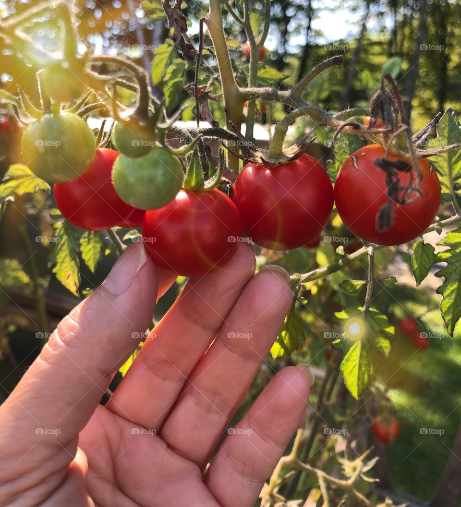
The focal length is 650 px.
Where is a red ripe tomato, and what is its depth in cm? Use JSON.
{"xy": [373, 196], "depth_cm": 21.7}
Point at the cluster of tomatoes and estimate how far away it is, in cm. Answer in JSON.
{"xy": [213, 211], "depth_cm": 21.9}
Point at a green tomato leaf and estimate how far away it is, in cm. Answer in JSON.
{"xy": [362, 345], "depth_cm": 25.2}
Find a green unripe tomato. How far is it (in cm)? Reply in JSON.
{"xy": [58, 147], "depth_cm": 19.1}
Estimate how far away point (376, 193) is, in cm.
21.6
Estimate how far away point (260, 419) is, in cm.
29.7
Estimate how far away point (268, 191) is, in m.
0.225
